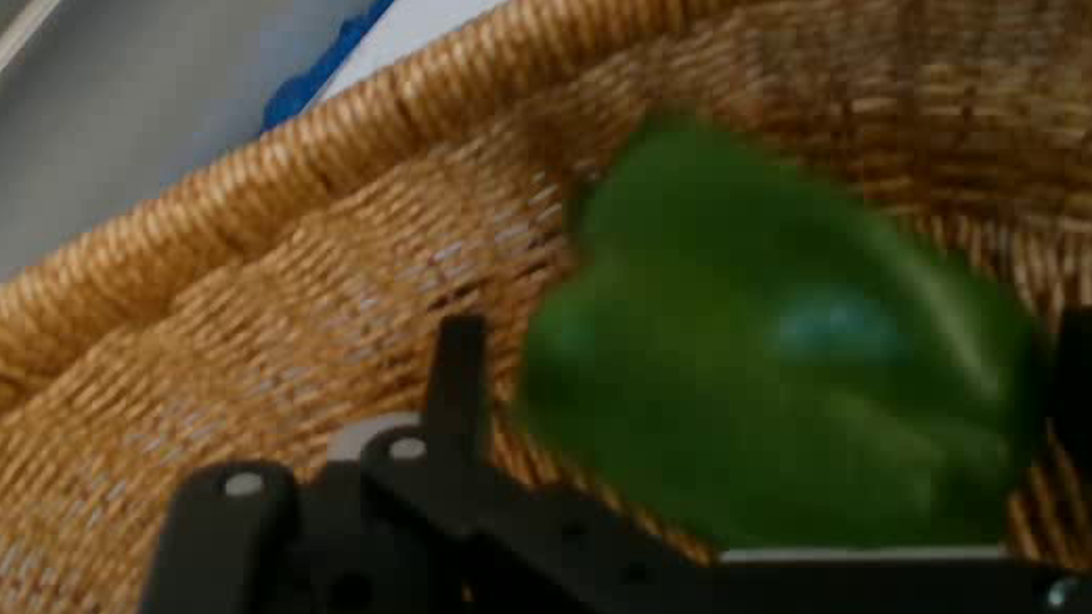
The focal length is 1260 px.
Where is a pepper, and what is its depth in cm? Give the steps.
Position in the image: (780, 365)
Edge pixels: (577, 267), (1012, 485)
Size in the image = √((1012 - 577)² + (485 - 267)²) = 487 px
Actual size ≈ 7.2 cm
Depth = focal length × actual size / size in the image = 1260 × 7.2 / 487 = 18.6 cm
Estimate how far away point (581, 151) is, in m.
0.229
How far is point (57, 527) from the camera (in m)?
0.253
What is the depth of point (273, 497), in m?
0.119
